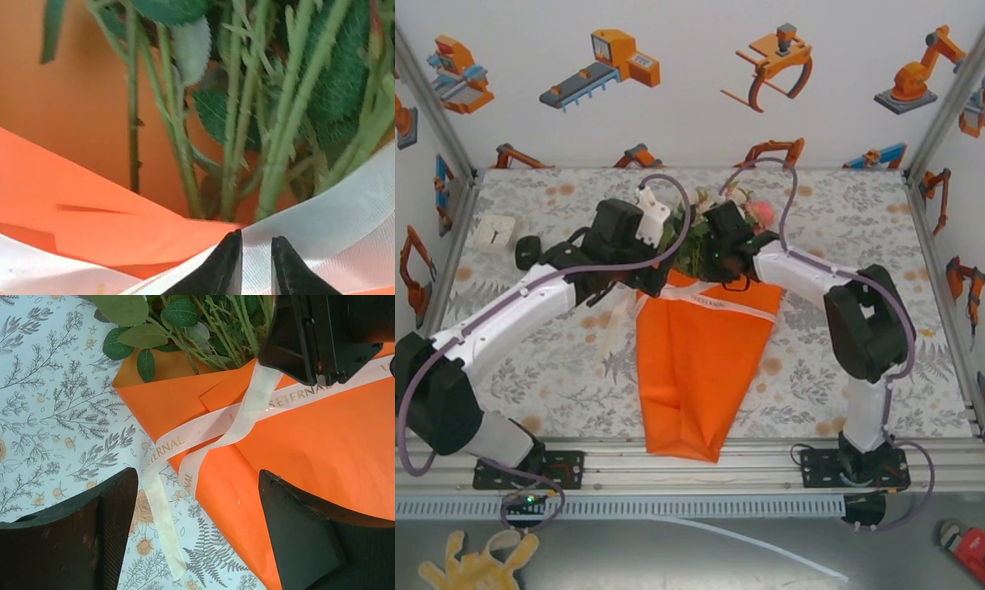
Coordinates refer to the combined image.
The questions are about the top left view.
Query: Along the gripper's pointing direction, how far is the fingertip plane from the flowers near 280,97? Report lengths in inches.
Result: 1.5 in
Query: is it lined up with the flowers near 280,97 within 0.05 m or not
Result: yes
